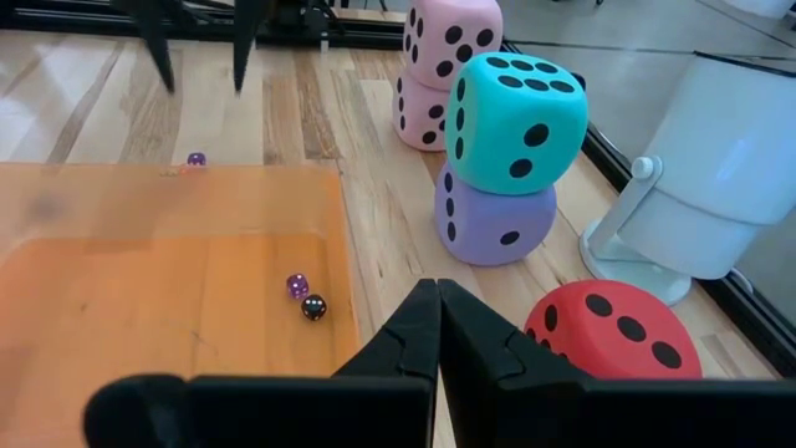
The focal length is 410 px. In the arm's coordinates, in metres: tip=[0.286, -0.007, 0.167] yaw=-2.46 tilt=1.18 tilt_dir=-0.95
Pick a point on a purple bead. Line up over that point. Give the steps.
Purple bead: at (296, 285)
Spot straight below the gripper: below the picture
Offset right in the picture ≈ -0.065 m
Offset up in the picture ≈ 0.128 m
Picture right, in the arm's axes = (cos(yaw), sin(yaw)) = (cos(-2.46), sin(-2.46)) = (-0.777, -0.630)
Picture up, in the arm's axes = (-sin(yaw), cos(yaw)) = (0.630, -0.777)
Move = offset right × picture right + offset up × picture up = -0.065 × (-0.777, -0.630) + 0.128 × (0.630, -0.777) = (0.131, -0.059) m
Target = tip + move = (0.286, -0.007) + (0.131, -0.059) = (0.417, -0.066) m
Length of the move = √(0.131² + (-0.059)²) = 0.144 m
Lined up already (within 0.02 m)? 0.144 ≥ 0.02, so no
